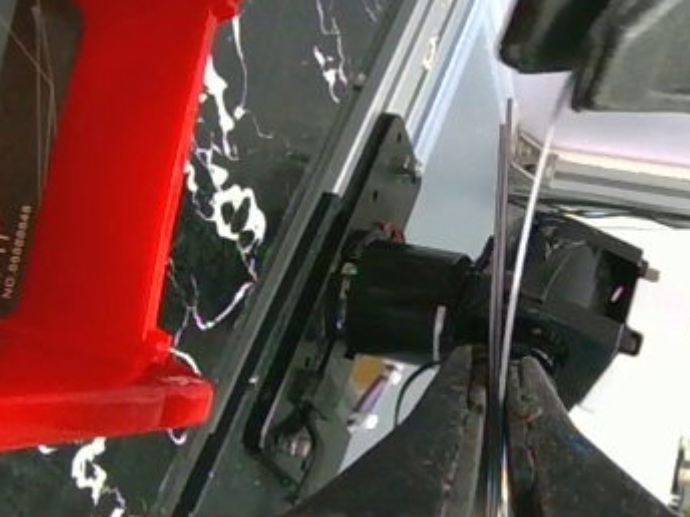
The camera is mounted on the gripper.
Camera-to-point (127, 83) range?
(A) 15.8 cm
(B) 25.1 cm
(B) 25.1 cm
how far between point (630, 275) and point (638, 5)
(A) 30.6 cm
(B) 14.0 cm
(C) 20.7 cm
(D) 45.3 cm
(A) 30.6 cm
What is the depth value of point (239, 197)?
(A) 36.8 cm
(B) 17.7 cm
(A) 36.8 cm
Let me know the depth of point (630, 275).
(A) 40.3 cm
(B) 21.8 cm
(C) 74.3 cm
(A) 40.3 cm
